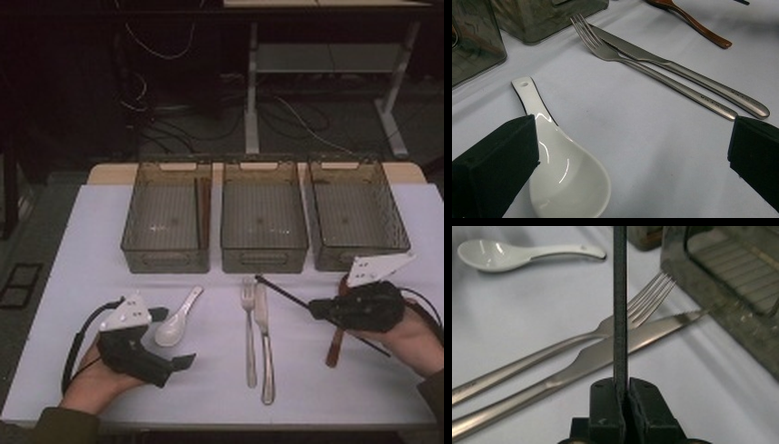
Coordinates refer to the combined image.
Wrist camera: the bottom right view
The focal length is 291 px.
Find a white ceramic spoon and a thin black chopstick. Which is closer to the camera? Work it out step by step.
White ceramic spoon: pixel (509, 254), depth ~ 27.5 cm
Thin black chopstick: pixel (619, 300), depth ~ 10.9 cm
Depths: 10.9 < 27.5
Answer: thin black chopstick
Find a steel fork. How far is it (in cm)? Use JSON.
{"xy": [530, 362], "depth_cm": 20.4}
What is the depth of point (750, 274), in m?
0.233
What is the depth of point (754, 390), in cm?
17.7
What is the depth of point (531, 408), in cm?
18.7
